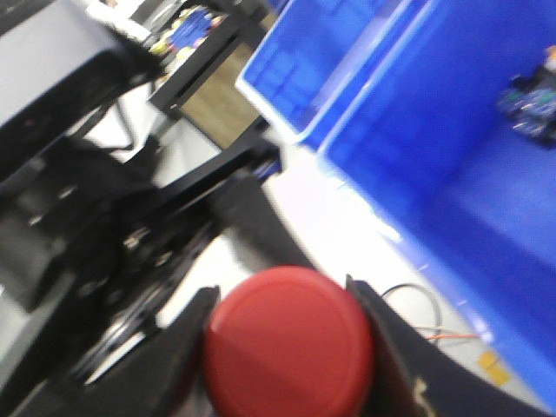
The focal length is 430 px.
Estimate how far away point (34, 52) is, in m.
0.12
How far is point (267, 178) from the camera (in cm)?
19.7
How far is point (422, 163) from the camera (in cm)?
49.3
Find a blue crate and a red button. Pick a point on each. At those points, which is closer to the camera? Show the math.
Blue crate: at (423, 142), depth ~ 48.2 cm
Red button: at (288, 347), depth ~ 8.9 cm
Comparison: 8.9 < 48.2
Closer to the camera: red button
